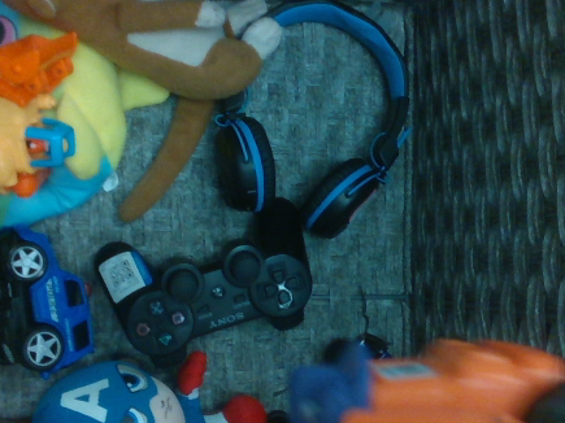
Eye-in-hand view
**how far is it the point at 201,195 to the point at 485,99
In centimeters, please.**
10.1

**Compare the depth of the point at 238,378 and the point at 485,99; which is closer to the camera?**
point at 485,99

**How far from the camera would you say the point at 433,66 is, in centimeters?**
27.6

